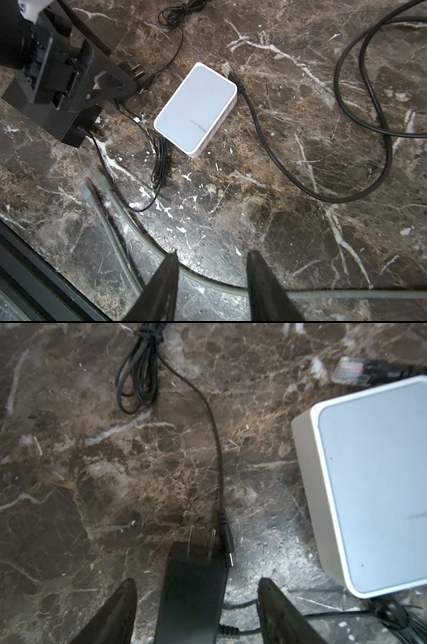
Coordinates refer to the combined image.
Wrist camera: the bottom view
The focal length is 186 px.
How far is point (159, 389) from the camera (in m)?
0.123
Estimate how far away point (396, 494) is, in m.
0.100
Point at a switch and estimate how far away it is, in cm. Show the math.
Location: (388, 484)
Edge pixels: (362, 390), (405, 589)
Span in pixels = sqrt((405 - 362)**2 + (589 - 390)**2) = 204 px
Real span ~ 10.3 cm
Depth = focal length * real span / span in pixels = 186 * 10.3 / 204 = 9.4 cm
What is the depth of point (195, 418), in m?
0.123
